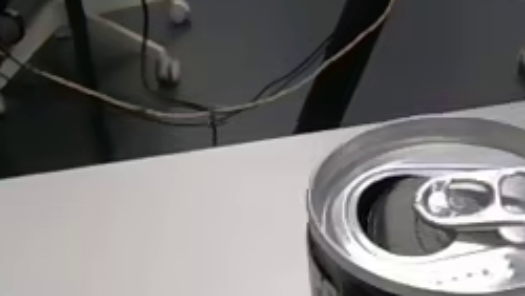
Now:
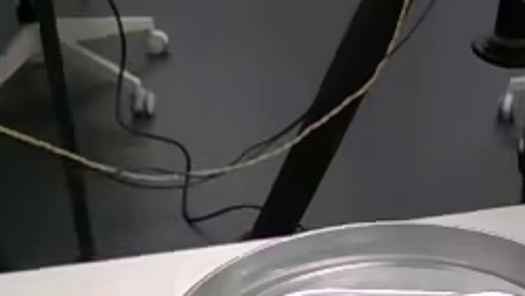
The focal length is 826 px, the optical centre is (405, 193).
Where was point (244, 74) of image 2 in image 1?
[266, 39]
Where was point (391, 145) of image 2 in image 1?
[414, 102]
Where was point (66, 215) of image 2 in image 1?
hidden
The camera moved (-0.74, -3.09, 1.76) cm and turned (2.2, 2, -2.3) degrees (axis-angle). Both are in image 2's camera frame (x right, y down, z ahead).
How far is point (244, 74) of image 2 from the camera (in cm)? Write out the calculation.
Same point in image 1: (266, 39)
Lens distortion: small
Without the rotation = (266, 39) rotated by (-2.2, -2, 2.3) degrees = (243, 65)
Parallax in y = 65 − 74 = -9 px, too small to triangulate
Estimated depth ≈ 233.6 cm
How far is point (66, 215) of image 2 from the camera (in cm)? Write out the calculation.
Same point in image 1: hidden, so can't triangulate
Estimated depth ≈ 168.0 cm
